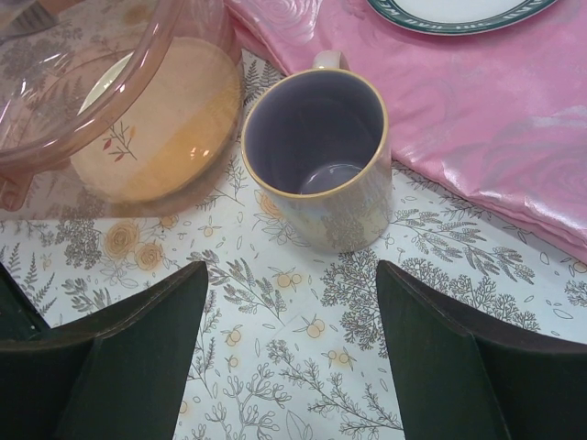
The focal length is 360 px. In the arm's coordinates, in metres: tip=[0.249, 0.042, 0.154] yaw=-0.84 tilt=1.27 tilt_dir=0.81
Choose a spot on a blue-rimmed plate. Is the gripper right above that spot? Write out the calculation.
Blue-rimmed plate: pixel (441, 17)
Spot straight below the gripper: (339, 316)
Offset right in the picture ≈ 0.111 m
Offset up in the picture ≈ 0.266 m
Picture right, in the arm's axes = (cos(yaw), sin(yaw)) = (cos(-0.84), sin(-0.84)) = (0.667, -0.745)
Picture up, in the arm's axes = (-sin(yaw), cos(yaw)) = (0.745, 0.667)
Move = offset right · picture right + offset up · picture up = 0.111 · (0.667, -0.745) + 0.266 · (0.745, 0.667) = (0.272, 0.095) m
New position = tip + move = (0.249, 0.042) + (0.272, 0.095) = (0.521, 0.137) m
Length of the move = √(0.272² + 0.095²) = 0.288 m
Lined up (within 0.02 m)? 0.288 ≥ 0.02, so no
